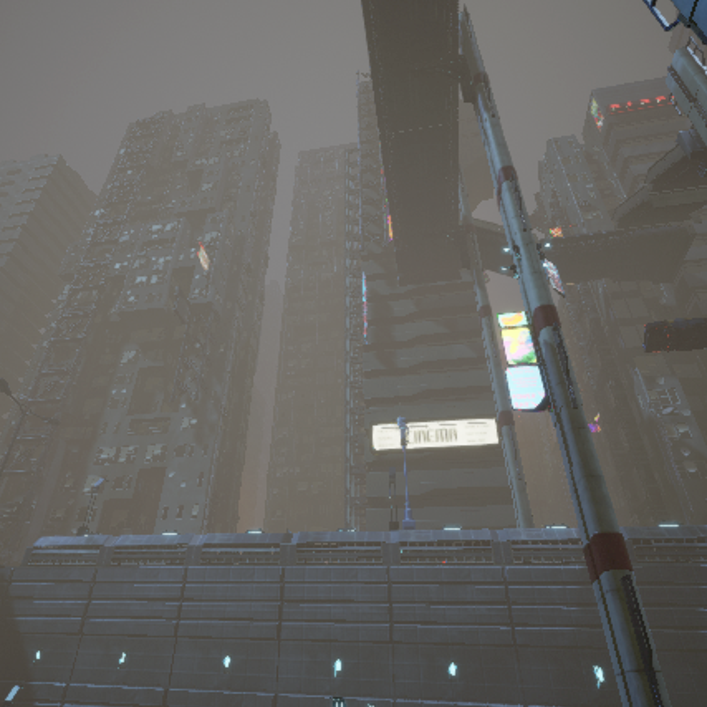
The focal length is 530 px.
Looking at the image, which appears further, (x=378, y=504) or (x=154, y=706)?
(x=378, y=504)

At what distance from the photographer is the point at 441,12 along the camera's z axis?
108 ft

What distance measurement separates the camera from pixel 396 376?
51516 millimetres

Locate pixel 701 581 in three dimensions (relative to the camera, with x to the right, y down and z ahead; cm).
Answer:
(1664, 1094, 2792)

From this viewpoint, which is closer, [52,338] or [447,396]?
[447,396]

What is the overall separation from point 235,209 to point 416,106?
38962 mm

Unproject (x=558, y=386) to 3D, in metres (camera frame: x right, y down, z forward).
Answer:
(7.53, 1.16, 20.58)

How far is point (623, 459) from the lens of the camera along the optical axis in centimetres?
4866

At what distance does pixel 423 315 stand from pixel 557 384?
34154 millimetres

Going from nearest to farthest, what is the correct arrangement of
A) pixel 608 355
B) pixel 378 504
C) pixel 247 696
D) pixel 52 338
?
pixel 247 696
pixel 378 504
pixel 608 355
pixel 52 338

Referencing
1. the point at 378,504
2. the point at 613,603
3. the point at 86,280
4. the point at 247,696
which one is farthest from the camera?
the point at 86,280

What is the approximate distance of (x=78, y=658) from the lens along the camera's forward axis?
98.0ft

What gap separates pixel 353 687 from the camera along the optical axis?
90.3 feet

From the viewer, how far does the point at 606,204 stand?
58.8m

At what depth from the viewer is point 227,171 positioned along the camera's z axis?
75929 mm

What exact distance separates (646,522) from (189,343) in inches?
1809

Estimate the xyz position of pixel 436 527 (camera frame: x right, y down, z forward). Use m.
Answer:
(6.17, 13.25, 42.30)

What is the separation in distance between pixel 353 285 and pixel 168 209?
29591mm

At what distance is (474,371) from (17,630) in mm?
38795

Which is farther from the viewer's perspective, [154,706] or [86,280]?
[86,280]

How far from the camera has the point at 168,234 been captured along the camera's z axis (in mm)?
65766

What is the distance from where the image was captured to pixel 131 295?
6074 centimetres

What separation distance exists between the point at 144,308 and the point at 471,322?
3614cm
